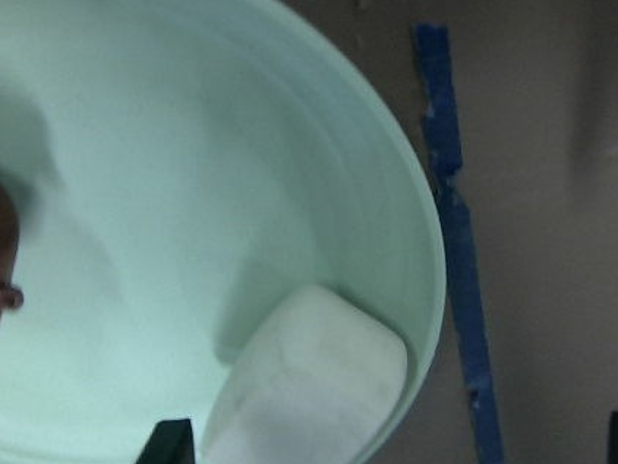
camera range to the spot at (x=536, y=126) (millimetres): 188
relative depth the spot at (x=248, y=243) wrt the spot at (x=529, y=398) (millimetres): -52
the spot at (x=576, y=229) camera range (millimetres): 208
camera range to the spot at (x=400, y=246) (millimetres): 185
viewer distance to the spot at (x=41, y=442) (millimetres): 231
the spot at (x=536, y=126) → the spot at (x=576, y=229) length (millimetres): 40
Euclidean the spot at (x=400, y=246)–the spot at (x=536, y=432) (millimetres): 121
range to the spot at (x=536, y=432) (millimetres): 259
